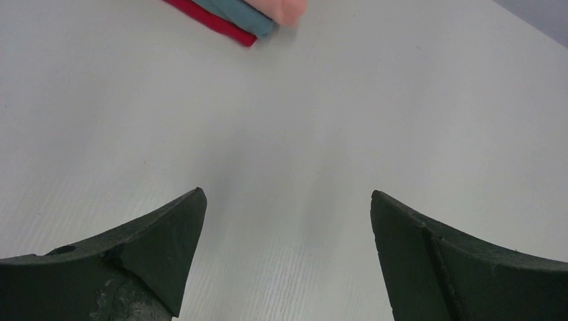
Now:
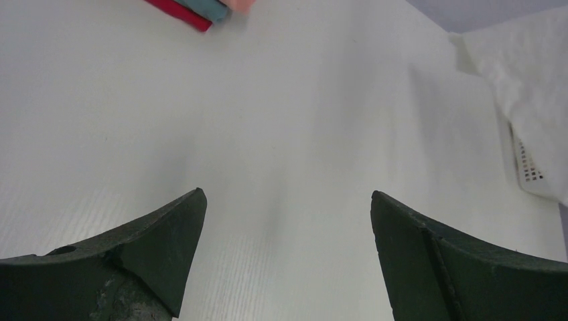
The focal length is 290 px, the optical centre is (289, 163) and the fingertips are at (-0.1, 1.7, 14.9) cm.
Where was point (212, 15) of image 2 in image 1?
[257, 30]
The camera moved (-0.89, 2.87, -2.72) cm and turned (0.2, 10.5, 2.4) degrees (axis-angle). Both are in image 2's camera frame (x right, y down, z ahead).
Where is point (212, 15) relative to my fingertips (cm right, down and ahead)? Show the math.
In image 1: (257, 30)
Lens distortion: small
With the camera's turn undone = (257, 30) rotated by (-0.2, -10.5, -2.4) degrees = (196, 29)
Disparity in x = 196 − 212 = -16 px
Pixels from centre = 196 − 289 = -93 px
Depth = (focal length × move right − pixels from centre × move ahead) ÷ disparity = (290 × (-0.89) − (-93) × (-2.72)) ÷ (-16) = (-258.1 − 252.96) ÷ (-16) = -511.06 ÷ (-16) = 31.9 cm
Right of the camera = (x − centre x) × depth ÷ focal length = (212 − 289) × 31.9 ÷ 290 = -8.5 cm
Down from the camera = (y − centre y) × depth ÷ focal length = (15 − 163) × 31.9 ÷ 290 = -16.3 cm
From the fingertips = (right, down, depth) − fingertips = (-8.5, -16.3, 31.9) − (-0.1, 1.7, 14.9) = (-8.4, -18.0, 17.0) cm
Between the fingers? no
